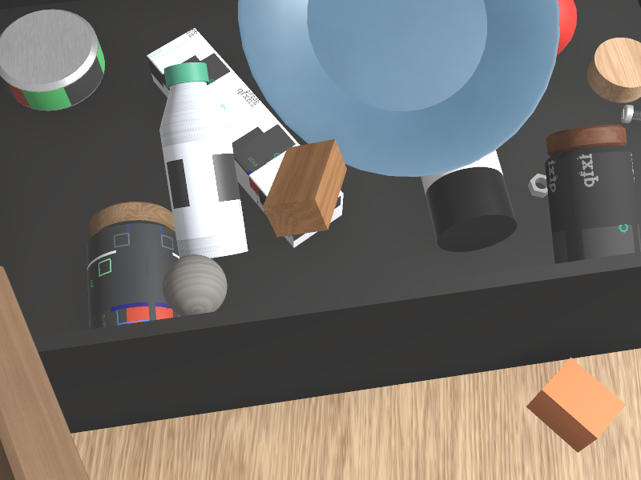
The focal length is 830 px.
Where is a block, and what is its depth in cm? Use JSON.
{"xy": [305, 189], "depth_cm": 50.8}
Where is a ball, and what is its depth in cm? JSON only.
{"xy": [194, 286], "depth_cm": 53.5}
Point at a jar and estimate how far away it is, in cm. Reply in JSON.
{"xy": [591, 194], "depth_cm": 58.4}
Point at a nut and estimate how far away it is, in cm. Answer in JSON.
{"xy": [535, 189], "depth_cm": 65.9}
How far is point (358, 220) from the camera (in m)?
0.655
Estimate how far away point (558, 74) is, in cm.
71.9
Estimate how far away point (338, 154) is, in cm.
54.6
